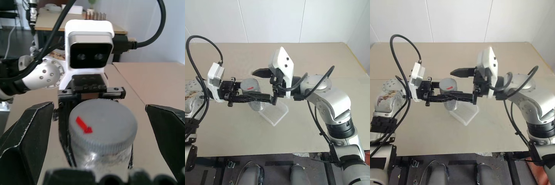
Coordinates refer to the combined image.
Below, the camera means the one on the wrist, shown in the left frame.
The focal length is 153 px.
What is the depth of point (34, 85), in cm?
24.0
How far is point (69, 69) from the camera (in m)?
0.17
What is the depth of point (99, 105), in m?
0.12
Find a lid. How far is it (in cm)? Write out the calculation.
Position in the image: (102, 122)
Endpoints: (69, 123), (136, 129)
Span in the image = √((136 − 69)² + (129 − 123)²) = 67 px
Physical span ≈ 4.4 cm
Depth = focal length × physical span ÷ span in the image = 153 × 4.4 ÷ 67 = 10.0 cm
